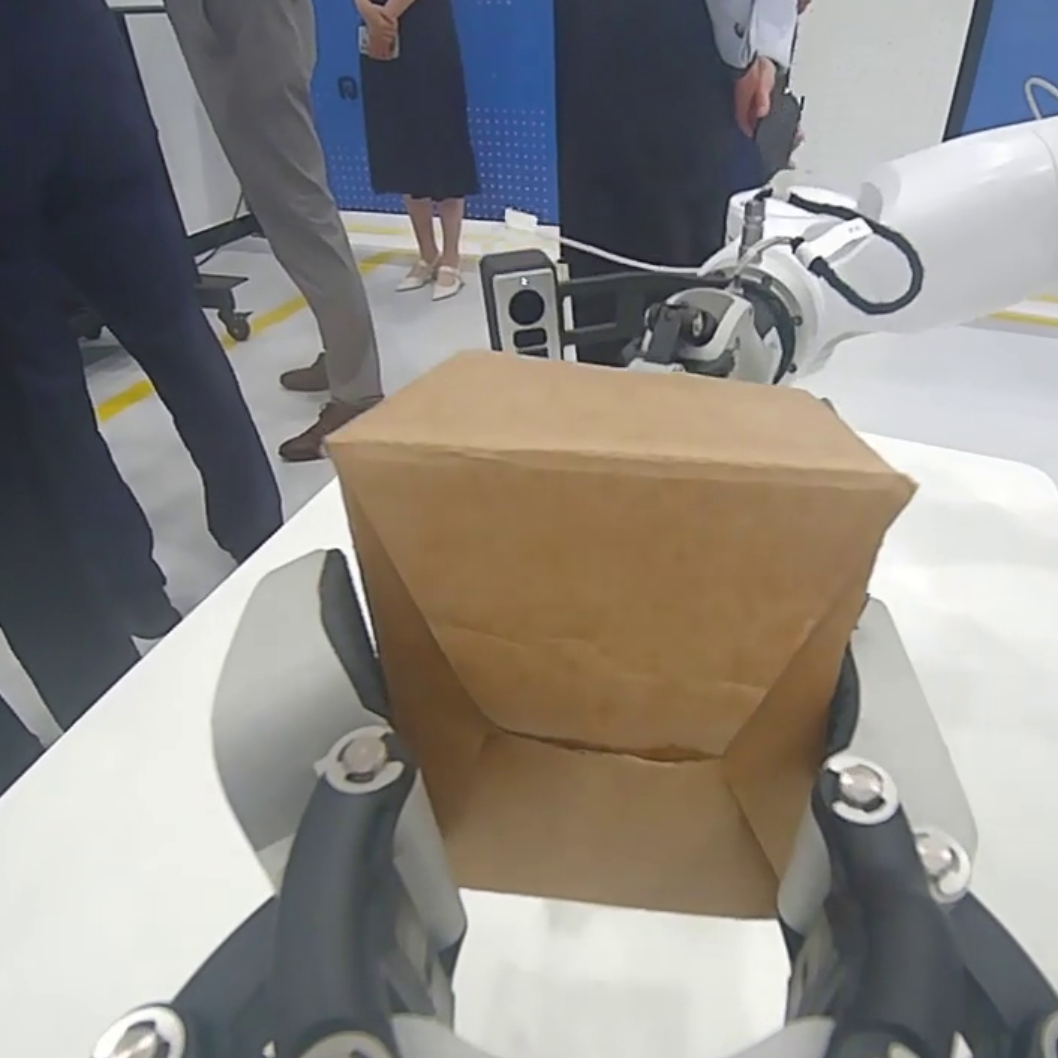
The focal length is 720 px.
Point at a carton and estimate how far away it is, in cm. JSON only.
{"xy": [601, 532], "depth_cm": 9.2}
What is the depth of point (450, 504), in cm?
9.1
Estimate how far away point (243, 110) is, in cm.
135.8
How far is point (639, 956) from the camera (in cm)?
30.6
